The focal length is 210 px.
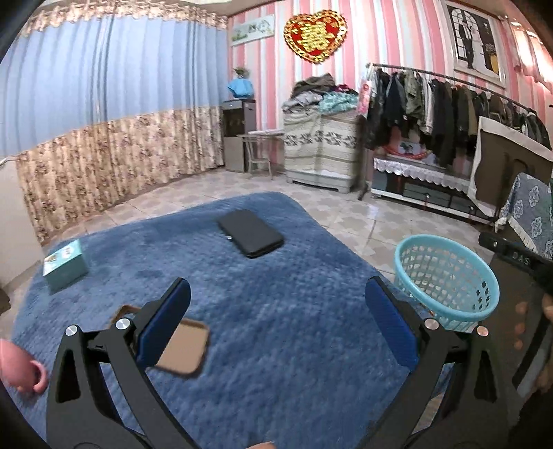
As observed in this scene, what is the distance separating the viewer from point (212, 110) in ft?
8.748

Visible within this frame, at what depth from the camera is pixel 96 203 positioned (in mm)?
1712

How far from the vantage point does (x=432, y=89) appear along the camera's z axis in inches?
48.38

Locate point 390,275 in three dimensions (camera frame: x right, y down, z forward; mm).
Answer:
(608, 296, 999)

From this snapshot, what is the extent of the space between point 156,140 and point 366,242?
8.216ft

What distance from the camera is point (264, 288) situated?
1.003ft

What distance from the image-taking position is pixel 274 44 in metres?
2.156

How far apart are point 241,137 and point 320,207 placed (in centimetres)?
159.6

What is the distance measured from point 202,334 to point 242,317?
59 millimetres

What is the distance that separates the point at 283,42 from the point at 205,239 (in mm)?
2921

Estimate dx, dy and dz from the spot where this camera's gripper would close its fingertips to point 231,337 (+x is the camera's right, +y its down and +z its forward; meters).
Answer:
(-0.054, 0.108, 0.097)

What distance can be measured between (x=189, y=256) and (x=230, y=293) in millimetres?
131

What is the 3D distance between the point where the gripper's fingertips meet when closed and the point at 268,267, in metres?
0.218

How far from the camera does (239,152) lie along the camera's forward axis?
2822 mm

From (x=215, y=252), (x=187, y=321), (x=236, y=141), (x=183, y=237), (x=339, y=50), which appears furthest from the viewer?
(x=236, y=141)

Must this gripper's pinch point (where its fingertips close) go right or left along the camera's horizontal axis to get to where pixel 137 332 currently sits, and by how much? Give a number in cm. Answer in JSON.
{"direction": "left", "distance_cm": 5.1}

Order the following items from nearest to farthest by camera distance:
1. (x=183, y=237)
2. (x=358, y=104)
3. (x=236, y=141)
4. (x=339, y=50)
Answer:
(x=183, y=237), (x=358, y=104), (x=339, y=50), (x=236, y=141)

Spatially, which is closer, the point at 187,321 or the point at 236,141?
the point at 187,321

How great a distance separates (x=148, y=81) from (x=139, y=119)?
491mm

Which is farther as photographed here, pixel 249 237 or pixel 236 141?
pixel 236 141

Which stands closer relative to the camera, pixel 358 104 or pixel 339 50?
pixel 358 104

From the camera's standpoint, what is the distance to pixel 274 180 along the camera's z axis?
99.19 inches

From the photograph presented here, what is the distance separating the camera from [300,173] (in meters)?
2.262

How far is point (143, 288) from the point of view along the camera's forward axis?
0.292 metres

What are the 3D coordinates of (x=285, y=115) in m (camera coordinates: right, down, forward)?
(0.097, -1.126, 2.098)

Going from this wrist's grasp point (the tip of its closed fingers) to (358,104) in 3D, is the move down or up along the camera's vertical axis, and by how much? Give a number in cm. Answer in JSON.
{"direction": "up", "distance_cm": 109.3}

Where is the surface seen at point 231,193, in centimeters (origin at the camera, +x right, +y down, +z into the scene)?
(-46.6, -27.7, 216.2)
